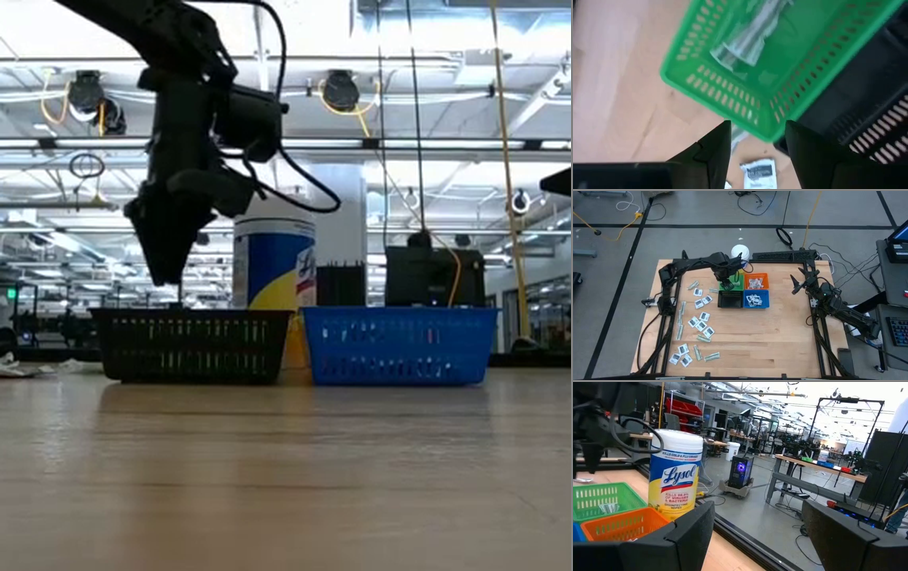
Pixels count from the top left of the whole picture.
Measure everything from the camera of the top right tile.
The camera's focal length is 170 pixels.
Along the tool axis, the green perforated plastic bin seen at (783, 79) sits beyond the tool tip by 80 millimeters.
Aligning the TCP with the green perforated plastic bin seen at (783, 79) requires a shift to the right.
